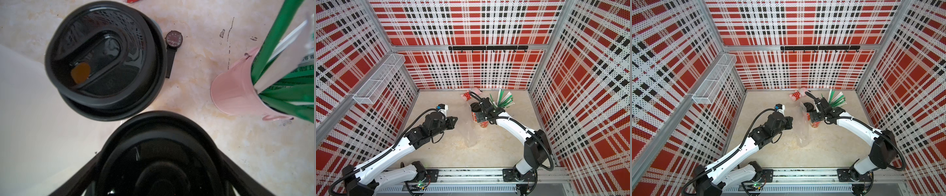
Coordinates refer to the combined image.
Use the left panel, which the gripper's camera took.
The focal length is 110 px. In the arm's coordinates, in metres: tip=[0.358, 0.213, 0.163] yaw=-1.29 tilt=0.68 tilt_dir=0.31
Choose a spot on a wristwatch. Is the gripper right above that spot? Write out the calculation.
Wristwatch: at (173, 42)
Where the gripper would land: (159, 136)
Gap right in the picture ≈ 0.032 m
Gap up in the picture ≈ 0.202 m
Picture right, in the arm's axes = (cos(yaw), sin(yaw)) = (cos(-1.29), sin(-1.29)) = (0.277, -0.961)
Picture up, in the arm's axes = (-sin(yaw), cos(yaw)) = (0.961, 0.277)
Move = gap right × picture right + gap up × picture up = 0.032 × (0.277, -0.961) + 0.202 × (0.961, 0.277) = (0.203, 0.025) m
New position = tip + move = (0.358, 0.213) + (0.203, 0.025) = (0.561, 0.238) m
Distance to move = √(0.203² + 0.025²) = 0.205 m
Lined up (within 0.02 m)? 0.205 ≥ 0.02, so no
